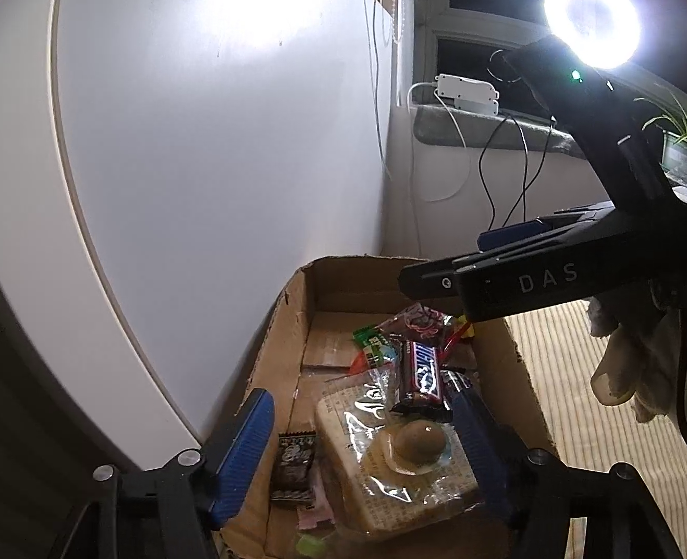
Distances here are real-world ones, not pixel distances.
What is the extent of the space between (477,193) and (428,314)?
466 millimetres

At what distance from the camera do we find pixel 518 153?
0.539 m

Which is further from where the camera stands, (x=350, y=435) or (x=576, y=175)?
(x=576, y=175)

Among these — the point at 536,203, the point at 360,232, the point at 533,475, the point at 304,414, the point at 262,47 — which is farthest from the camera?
the point at 536,203

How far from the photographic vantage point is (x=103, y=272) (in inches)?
3.90

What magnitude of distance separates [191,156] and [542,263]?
15.8 cm

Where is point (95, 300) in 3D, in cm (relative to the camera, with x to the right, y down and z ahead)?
(-9.1, 0.5, 9.1)

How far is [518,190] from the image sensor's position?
0.578 meters

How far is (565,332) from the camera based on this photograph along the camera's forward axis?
29.3 cm

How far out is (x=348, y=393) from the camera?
20.0 centimetres

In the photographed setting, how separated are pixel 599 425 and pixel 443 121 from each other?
0.579 meters

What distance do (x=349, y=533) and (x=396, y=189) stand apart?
0.645 m

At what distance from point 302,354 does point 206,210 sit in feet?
0.522

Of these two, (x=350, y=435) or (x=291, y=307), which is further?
(x=291, y=307)

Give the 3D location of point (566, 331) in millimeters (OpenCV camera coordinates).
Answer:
(251, 54, 294)

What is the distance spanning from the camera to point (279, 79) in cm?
20.0

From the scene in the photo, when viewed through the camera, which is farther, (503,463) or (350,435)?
(350,435)

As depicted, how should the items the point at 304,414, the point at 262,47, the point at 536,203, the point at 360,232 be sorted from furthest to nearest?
the point at 536,203 → the point at 360,232 → the point at 304,414 → the point at 262,47

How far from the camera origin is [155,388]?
125 mm

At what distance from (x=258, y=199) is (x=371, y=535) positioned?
216 millimetres

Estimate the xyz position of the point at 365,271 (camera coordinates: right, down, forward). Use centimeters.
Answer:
(2.1, -0.8, 31.1)

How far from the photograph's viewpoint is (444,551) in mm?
132

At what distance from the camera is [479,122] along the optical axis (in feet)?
1.768
